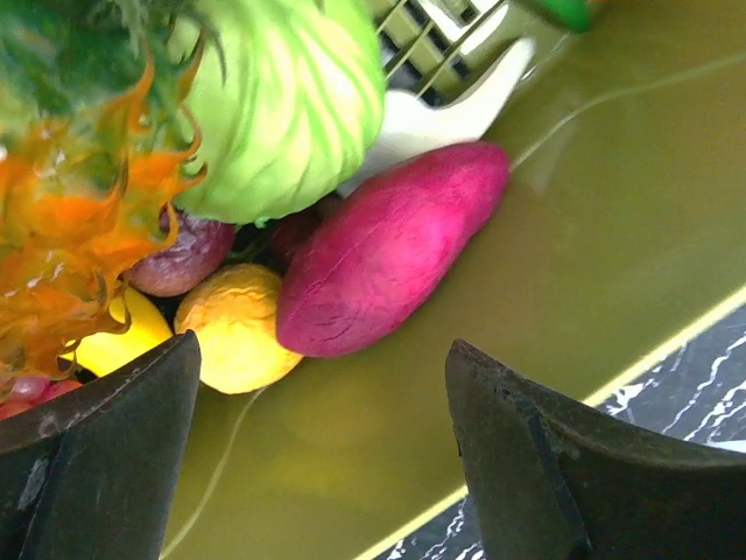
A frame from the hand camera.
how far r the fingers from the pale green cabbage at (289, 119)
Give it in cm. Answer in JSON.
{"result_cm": 6.6}

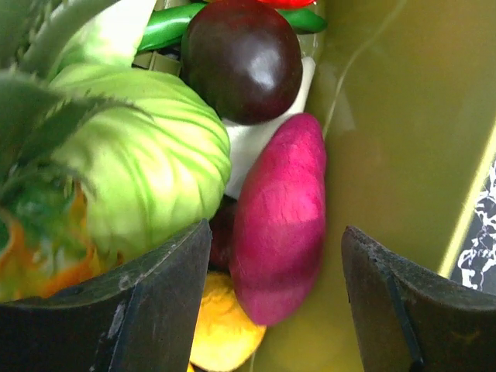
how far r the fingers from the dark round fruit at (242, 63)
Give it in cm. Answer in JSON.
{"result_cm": 7.9}

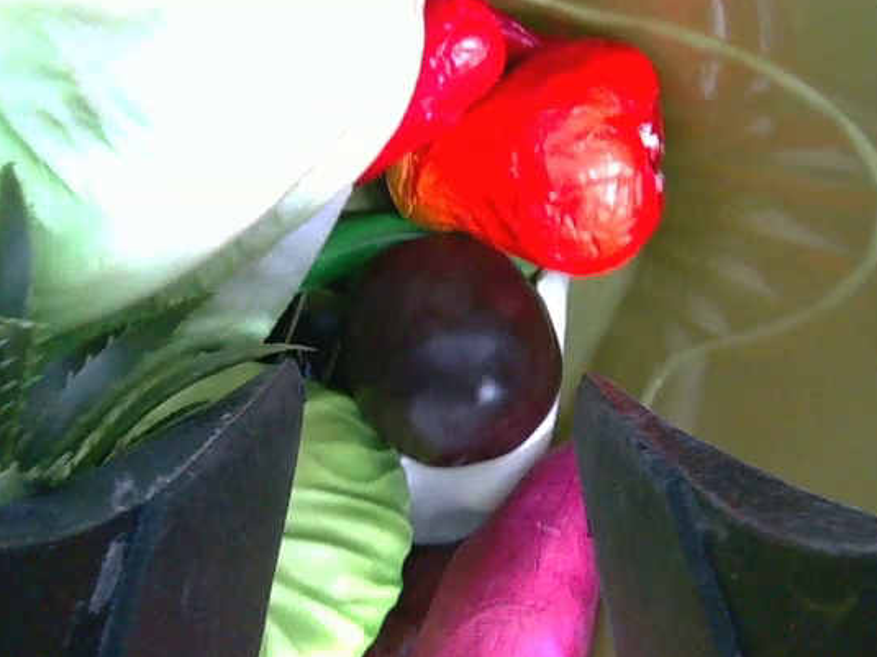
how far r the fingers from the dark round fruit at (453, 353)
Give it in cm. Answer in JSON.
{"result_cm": 2.7}

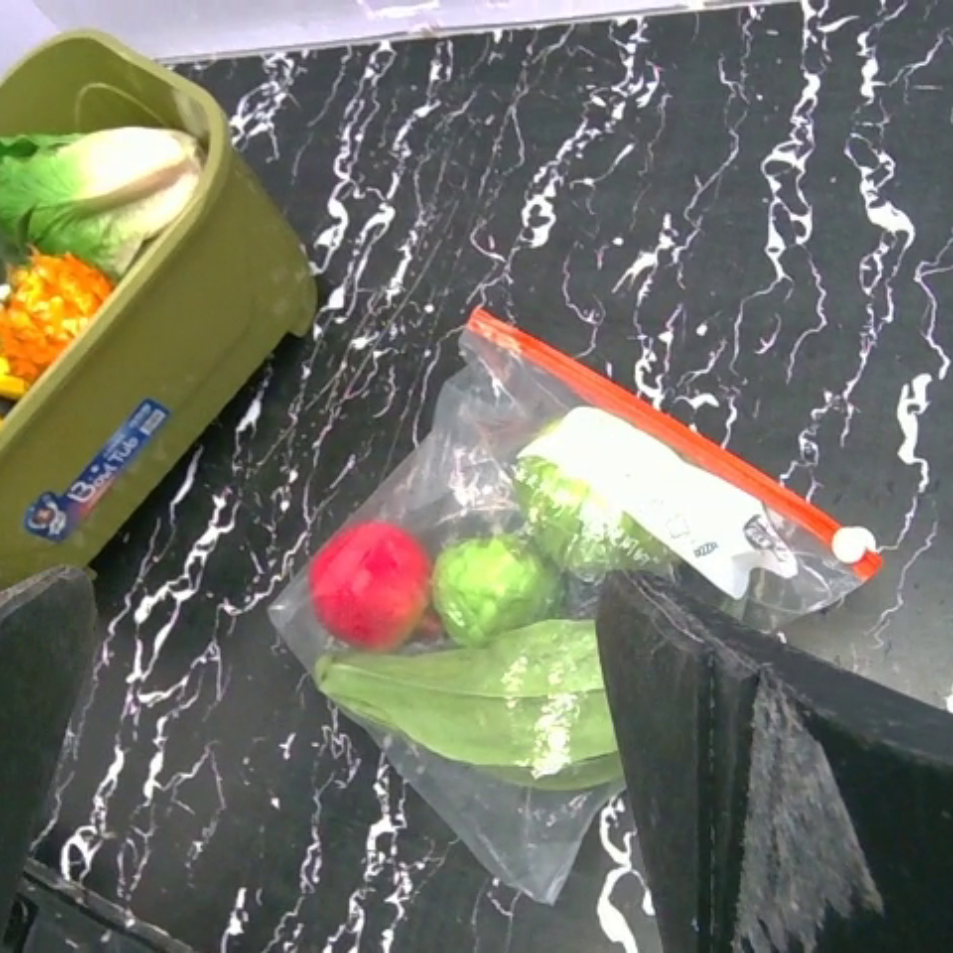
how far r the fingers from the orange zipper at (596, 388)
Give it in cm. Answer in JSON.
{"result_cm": 36.3}

